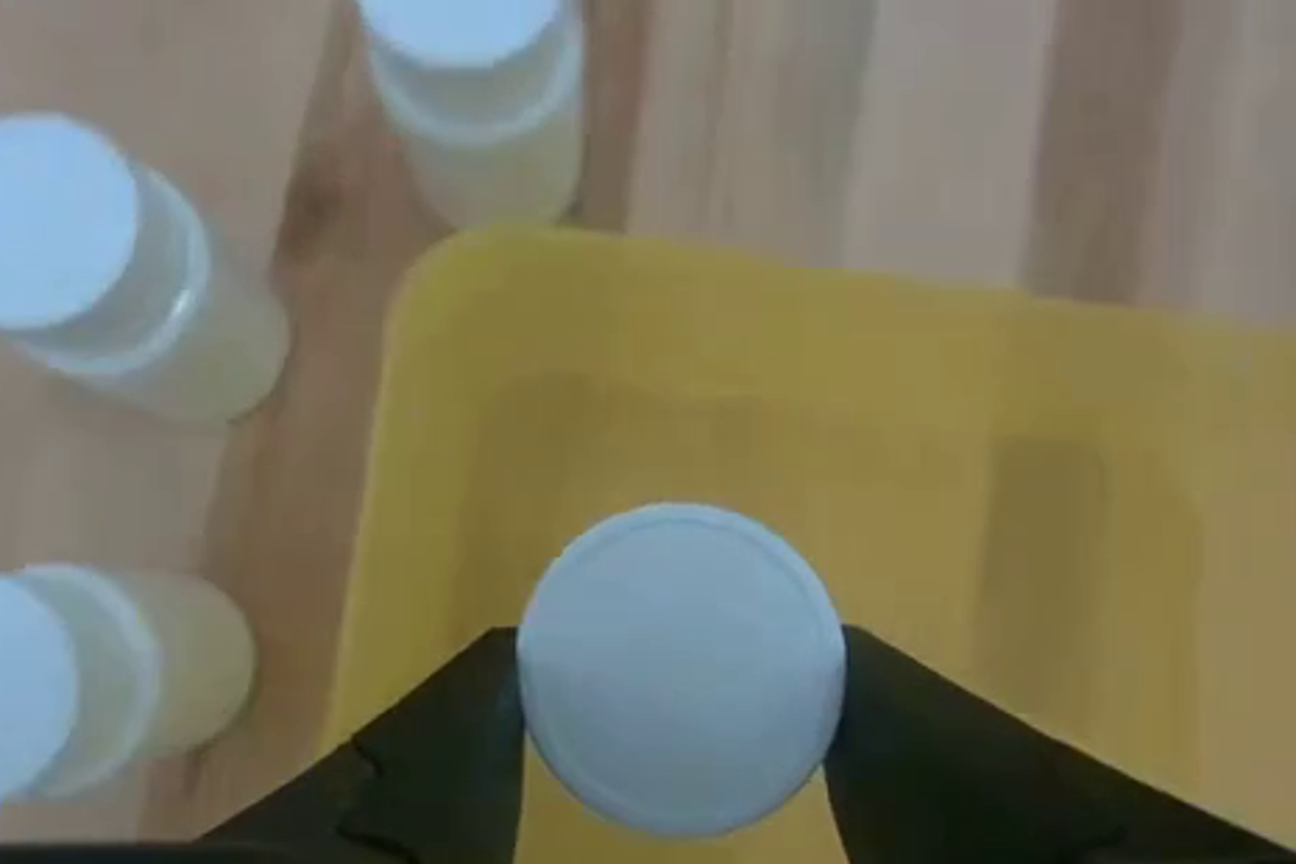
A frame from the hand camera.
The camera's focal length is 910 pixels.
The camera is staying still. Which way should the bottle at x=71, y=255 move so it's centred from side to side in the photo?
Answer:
Right
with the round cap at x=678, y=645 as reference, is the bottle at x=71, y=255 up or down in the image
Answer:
Up
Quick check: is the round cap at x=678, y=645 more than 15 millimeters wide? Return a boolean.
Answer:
True
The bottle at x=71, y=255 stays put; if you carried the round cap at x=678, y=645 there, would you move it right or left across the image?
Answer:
Left
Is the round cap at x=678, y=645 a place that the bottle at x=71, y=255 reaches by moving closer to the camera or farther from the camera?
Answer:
Closer
